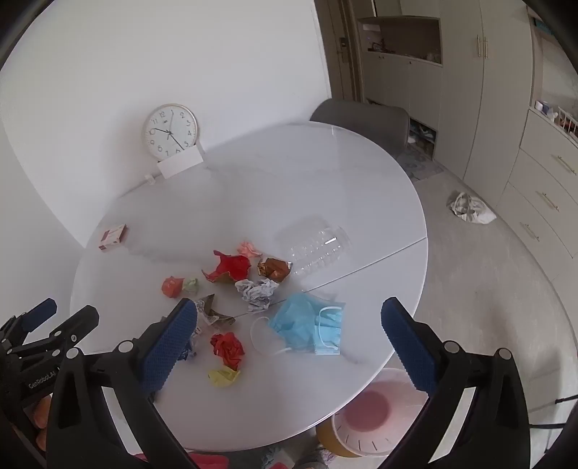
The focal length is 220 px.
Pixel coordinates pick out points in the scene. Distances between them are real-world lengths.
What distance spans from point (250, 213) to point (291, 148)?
33.9 cm

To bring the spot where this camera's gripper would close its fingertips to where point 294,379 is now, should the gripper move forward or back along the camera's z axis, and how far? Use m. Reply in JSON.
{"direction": "forward", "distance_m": 0.172}

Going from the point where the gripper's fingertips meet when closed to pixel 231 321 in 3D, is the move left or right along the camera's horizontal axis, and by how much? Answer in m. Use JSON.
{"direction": "left", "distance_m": 0.104}

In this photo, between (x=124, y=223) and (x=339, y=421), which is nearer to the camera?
(x=339, y=421)

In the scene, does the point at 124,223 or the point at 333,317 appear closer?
the point at 333,317

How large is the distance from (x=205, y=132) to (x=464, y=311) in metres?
1.58

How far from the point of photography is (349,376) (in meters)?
0.29

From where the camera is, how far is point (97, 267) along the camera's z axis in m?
0.58

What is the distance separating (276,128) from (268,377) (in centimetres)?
95.2

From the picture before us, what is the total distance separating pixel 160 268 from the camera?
511mm

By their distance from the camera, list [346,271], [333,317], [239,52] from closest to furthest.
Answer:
[333,317] < [346,271] < [239,52]

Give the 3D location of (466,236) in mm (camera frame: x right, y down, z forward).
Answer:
(1218, -14, 1169)

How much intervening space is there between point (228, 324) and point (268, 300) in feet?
0.29

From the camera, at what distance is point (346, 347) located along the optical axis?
319 mm

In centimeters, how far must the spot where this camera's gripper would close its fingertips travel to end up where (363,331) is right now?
26.2

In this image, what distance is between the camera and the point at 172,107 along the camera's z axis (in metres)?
0.70

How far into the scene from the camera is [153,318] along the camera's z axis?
1.375ft

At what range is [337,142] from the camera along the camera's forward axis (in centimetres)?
73.4

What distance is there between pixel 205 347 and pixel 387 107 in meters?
0.99

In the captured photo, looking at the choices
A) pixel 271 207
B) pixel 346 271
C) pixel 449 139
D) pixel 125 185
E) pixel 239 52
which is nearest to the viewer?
pixel 346 271

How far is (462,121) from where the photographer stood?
1.17 m

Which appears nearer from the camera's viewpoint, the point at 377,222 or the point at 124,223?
the point at 377,222

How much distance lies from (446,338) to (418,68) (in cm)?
208.7

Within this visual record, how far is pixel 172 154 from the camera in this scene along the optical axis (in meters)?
0.81

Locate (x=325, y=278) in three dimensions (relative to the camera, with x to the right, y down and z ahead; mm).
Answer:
(70, 74, 409)

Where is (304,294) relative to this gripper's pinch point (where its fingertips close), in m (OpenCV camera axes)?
(0.027, 0.059, 0.241)

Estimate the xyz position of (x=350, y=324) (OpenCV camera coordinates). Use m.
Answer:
(0.104, 0.143, 0.343)
